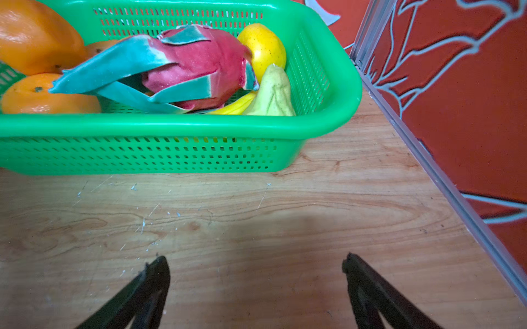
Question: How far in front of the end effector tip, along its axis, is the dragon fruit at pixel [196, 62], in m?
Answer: 0.136

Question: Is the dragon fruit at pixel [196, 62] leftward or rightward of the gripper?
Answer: left

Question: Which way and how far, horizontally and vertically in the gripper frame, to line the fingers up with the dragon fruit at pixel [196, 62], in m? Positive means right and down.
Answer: -0.056, -0.085

